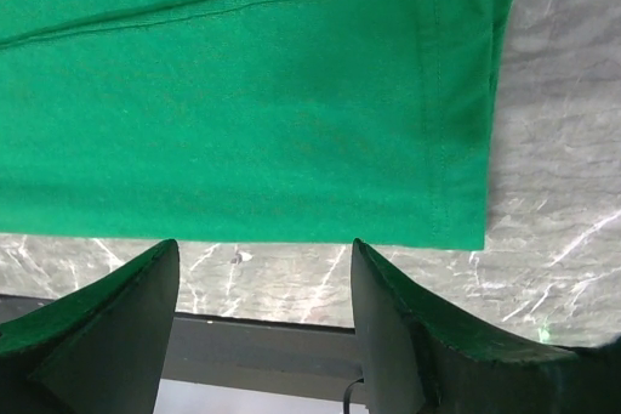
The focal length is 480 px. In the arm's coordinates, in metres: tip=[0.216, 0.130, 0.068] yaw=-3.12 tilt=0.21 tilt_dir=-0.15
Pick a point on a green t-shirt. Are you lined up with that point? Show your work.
Green t-shirt: pixel (272, 73)
Spot straight below the gripper: (297, 136)
Error right in the image ≈ -0.009 m
Error up in the image ≈ 0.027 m
Image right, in the arm's axes = (cos(yaw), sin(yaw)) = (cos(-3.12), sin(-3.12)) = (-1.000, -0.022)
Image up, in the arm's axes = (-sin(yaw), cos(yaw)) = (0.022, -1.000)
Move = error right · image right + error up · image up = -0.009 · (-1.000, -0.022) + 0.027 · (0.022, -1.000) = (0.010, -0.027) m
Goal = tip + move = (0.216, 0.130) + (0.010, -0.027) = (0.226, 0.103) m
Distance to move = √(0.010² + (-0.027)²) = 0.029 m
Lined up (within 0.02 m)? 0.029 ≥ 0.02, so no
